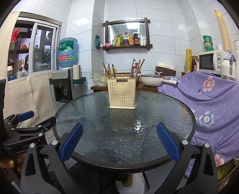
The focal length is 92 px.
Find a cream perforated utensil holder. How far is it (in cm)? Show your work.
Pixel: (122, 93)
Opposite edges: (108, 92), (135, 93)
Span in the image = √((135 - 108)² + (93 - 92)²) = 27 px
Real span ≈ 13.1 cm
Depth = focal length × real span / span in the image = 92 × 13.1 / 27 = 44.6 cm
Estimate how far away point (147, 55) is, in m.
1.27
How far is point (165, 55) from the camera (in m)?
1.20
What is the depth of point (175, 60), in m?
1.18
